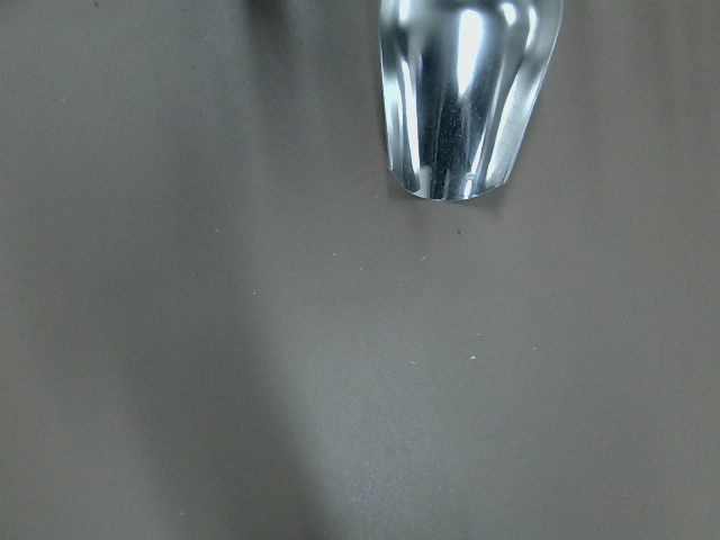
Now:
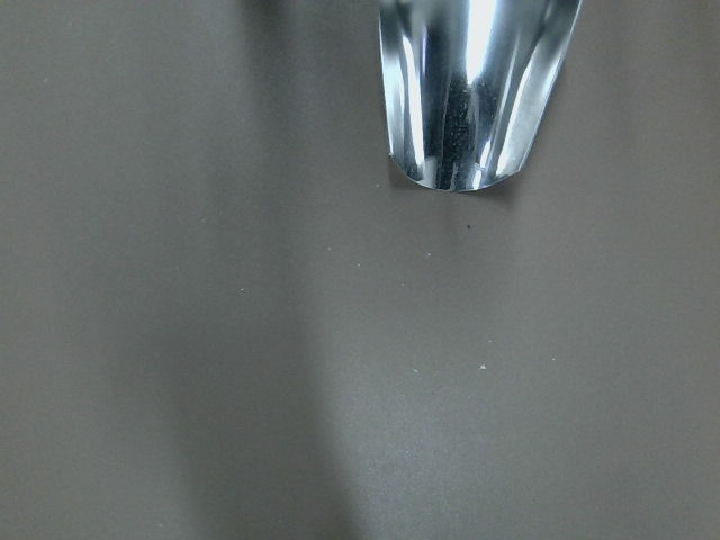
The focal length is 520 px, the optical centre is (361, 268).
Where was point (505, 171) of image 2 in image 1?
[492, 183]
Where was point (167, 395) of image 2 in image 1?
[184, 391]
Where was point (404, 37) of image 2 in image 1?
[402, 60]
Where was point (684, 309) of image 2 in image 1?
[648, 303]
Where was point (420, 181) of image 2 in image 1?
[416, 192]
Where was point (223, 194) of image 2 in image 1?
[235, 204]
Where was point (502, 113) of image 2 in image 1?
[489, 130]
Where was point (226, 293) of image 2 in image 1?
[239, 295]
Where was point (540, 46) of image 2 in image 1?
[521, 74]
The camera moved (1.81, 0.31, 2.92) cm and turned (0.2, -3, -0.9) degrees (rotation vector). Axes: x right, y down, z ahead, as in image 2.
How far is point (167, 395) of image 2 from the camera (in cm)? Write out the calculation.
Match in image 1: (184, 391)
Lens distortion: small
With the camera's turn undone = (184, 391) rotated by (-0.2, 3, 0.9) degrees = (212, 388)
Disparity in x = 212 - 167 = 45 px
Pixels from centre = 212 - 361 = -149 px
Depth = (focal length * move right - pixels from centre * move ahead) / disparity = (520 * 1.81 - (-149) * 2.92) / 45 = (941.2 - (-435.08)) / 45 = 1376.28 / 45 = 30.6 cm
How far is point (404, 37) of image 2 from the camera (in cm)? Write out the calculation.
Match in image 1: (402, 60)
Lens distortion: small
With the camera's turn undone = (402, 60) rotated by (-0.2, 3, 0.9) degrees = (433, 62)
Disparity in x = 433 - 404 = 29 px
Pixels from centre = 433 - 361 = 72 px
Depth = (focal length * move right - pixels from centre * move ahead) / disparity = (520 * 1.81 - 72 * 2.92) / 29 = (941.2 - 210.24) / 29 = 730.96 / 29 = 25.2 cm
